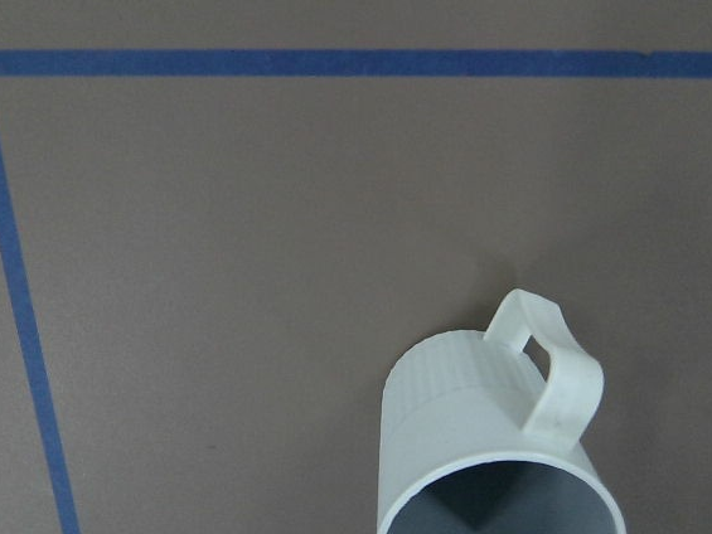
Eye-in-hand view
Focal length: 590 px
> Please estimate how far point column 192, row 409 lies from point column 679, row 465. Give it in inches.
roughly 9.5 in
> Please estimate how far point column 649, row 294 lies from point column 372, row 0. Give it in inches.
roughly 6.7 in
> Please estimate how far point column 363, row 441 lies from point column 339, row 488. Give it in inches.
roughly 1.2 in
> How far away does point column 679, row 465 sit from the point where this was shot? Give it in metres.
roughly 0.287 m
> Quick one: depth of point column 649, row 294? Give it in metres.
roughly 0.258 m
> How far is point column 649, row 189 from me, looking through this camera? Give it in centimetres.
roughly 24.3 cm
